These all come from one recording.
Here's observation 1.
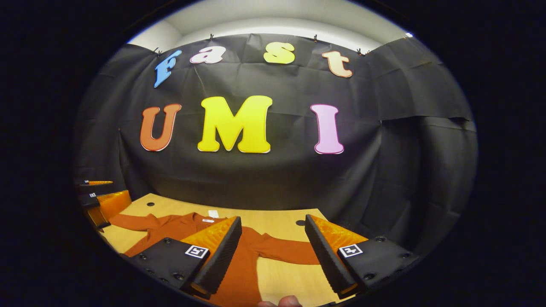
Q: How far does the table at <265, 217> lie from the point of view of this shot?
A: 0.605 m.
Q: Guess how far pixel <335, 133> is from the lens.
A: 0.672 m.
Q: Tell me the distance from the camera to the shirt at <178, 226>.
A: 0.410 m.
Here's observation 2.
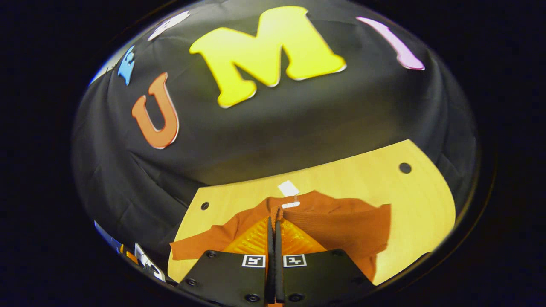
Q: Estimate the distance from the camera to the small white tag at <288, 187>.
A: 0.485 m.
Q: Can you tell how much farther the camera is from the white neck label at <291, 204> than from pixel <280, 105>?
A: 0.074 m.
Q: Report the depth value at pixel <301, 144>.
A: 0.436 m.
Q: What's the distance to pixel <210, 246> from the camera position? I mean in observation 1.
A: 0.071 m.
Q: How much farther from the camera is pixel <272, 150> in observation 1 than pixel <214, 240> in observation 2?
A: 0.258 m.
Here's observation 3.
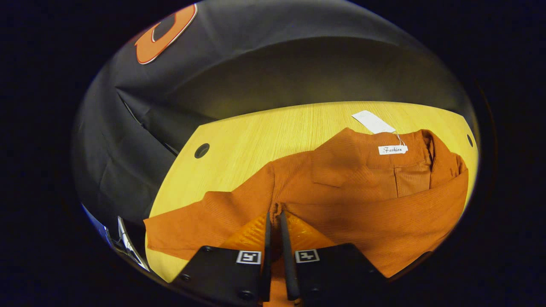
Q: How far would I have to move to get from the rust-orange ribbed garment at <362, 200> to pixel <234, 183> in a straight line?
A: 0.204 m.
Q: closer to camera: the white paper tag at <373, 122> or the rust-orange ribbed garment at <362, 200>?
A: The rust-orange ribbed garment.
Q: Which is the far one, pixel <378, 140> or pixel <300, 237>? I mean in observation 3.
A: Pixel <378, 140>.
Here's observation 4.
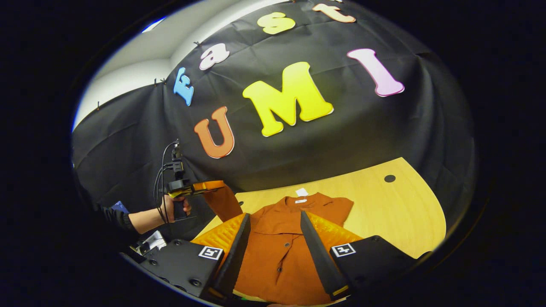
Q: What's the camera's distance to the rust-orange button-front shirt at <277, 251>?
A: 0.363 m.
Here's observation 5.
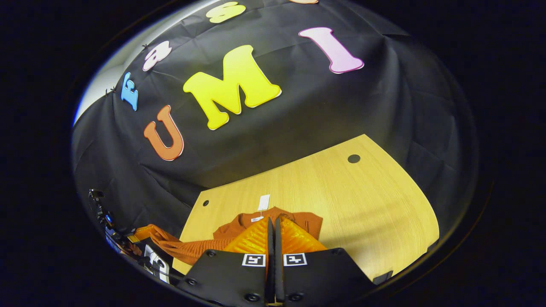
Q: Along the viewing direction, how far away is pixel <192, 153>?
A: 0.623 m.
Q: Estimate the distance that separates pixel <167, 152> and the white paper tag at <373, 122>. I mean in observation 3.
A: 0.750 m.
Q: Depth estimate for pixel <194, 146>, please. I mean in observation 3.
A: 0.373 m.
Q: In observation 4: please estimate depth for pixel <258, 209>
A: 0.679 m.
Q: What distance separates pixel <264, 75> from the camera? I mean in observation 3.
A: 0.244 m.
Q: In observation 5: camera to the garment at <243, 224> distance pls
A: 0.471 m.
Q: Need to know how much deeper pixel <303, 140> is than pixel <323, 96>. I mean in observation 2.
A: 0.109 m.
